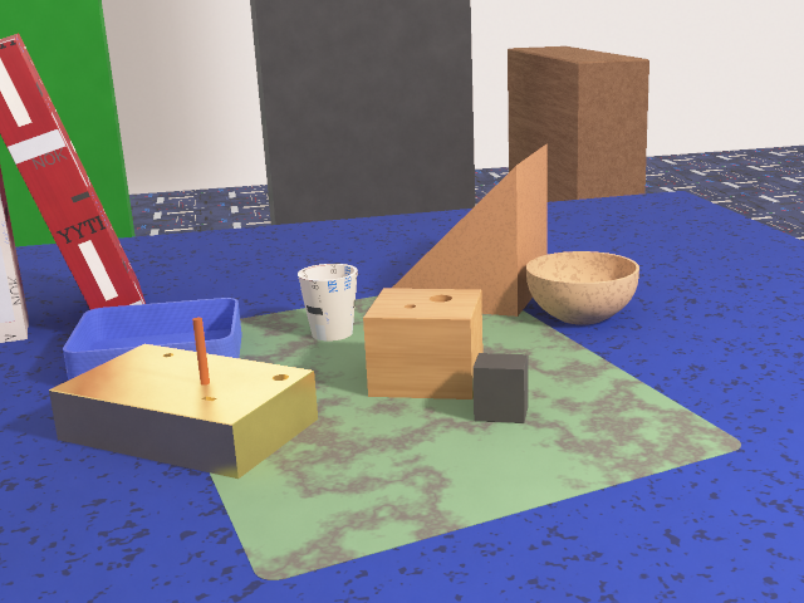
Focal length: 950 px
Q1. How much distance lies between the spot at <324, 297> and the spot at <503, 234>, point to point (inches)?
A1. 6

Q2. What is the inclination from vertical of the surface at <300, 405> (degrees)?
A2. 0

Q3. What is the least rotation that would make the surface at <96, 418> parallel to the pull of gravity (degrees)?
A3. 0

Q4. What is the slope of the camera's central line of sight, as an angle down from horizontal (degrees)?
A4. 18

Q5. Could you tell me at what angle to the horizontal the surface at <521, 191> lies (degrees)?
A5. 90

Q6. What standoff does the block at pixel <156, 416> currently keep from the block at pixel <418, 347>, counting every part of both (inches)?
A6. 2

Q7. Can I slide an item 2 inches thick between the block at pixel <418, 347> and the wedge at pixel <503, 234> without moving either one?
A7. Yes

